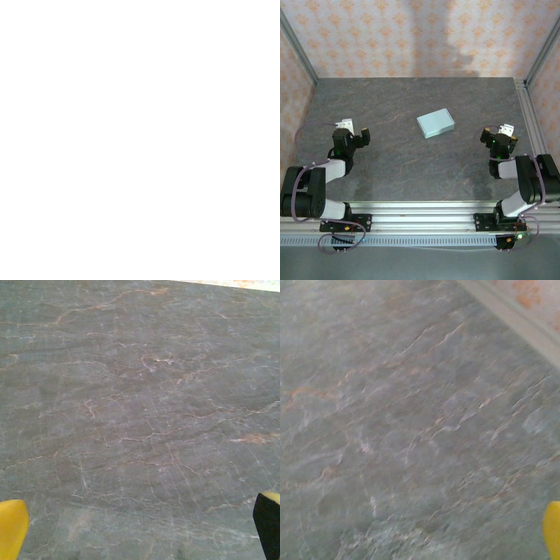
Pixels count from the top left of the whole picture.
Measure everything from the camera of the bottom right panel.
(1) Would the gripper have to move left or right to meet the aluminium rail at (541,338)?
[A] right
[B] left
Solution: A
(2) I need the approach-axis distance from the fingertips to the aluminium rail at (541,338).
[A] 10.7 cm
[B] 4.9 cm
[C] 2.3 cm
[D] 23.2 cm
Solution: D
